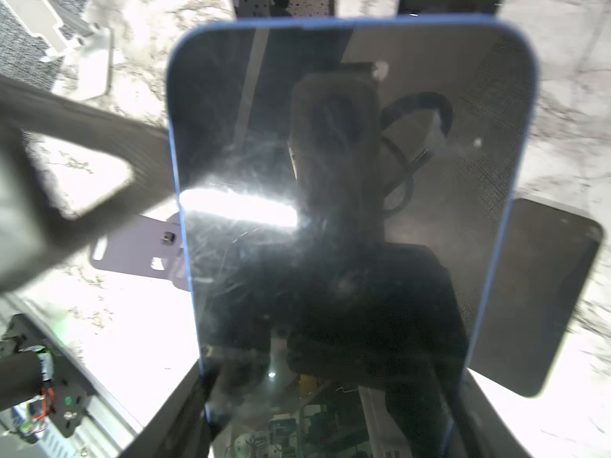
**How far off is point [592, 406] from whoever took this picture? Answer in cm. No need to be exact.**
about 22 centimeters

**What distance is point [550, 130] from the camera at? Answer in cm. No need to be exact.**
about 24 centimeters

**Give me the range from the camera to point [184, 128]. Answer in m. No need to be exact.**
about 0.06 meters

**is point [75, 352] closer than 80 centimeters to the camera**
yes

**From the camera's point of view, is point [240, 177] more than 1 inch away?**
yes

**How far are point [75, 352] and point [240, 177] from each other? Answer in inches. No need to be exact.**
about 19 inches

